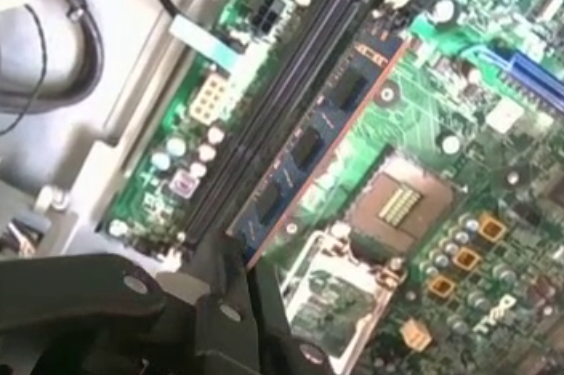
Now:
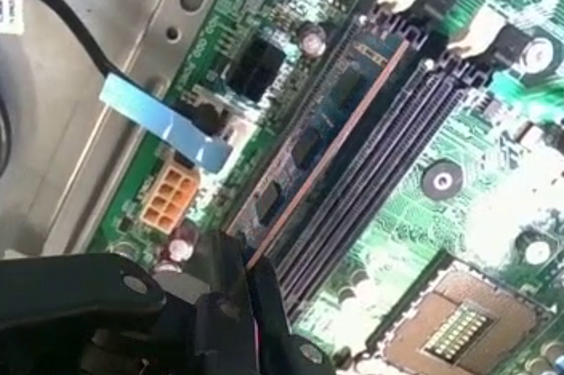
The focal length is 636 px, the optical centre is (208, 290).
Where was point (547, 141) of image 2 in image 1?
[453, 68]
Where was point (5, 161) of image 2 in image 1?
[99, 76]
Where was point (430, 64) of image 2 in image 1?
[375, 13]
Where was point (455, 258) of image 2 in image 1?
[397, 149]
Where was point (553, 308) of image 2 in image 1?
[464, 188]
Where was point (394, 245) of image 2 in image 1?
[356, 140]
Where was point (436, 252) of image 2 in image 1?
[384, 145]
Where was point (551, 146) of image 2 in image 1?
[456, 71]
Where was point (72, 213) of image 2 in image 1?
[141, 116]
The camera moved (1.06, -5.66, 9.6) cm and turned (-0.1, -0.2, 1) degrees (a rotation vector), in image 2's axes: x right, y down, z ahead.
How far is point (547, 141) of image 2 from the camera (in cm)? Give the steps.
Same point in image 1: (453, 68)
Lens distortion: small
Without the rotation = (453, 68) rotated by (0.1, 0.2, -1) degrees = (452, 62)
Parallax in x = 452 - 547 = -95 px
Pixels from centre = 452 - 208 = 244 px
Depth = (focal length × move right - pixels from centre × move ahead) / parallax = (636 × 1.06 - 244 × 9.6) / (-95) = (674.16 - 2342.4) / (-95) = -1668.24 / (-95) = 17.6 cm
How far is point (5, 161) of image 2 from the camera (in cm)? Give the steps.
Same point in image 1: (99, 76)
Lens distortion: small
Without the rotation = (99, 76) rotated by (0.1, 0.2, -1) degrees = (97, 77)
Parallax in x = 97 - 5 = 92 px
Pixels from centre = 97 - 208 = -111 px
Depth = (focal length × move right - pixels from centre × move ahead) / parallax = (636 × 1.06 - (-111) × 9.6) / 92 = (674.16 - (-1065.6)) / 92 = 1739.76 / 92 = 18.9 cm
